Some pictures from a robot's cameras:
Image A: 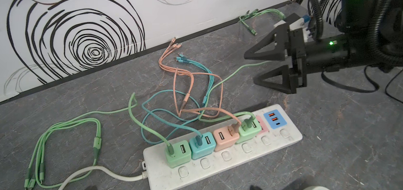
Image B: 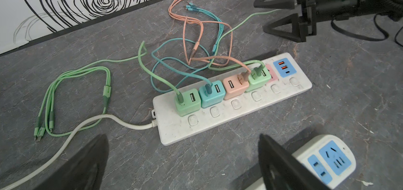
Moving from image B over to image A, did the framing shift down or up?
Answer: up
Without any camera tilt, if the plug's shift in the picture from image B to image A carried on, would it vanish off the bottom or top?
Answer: bottom
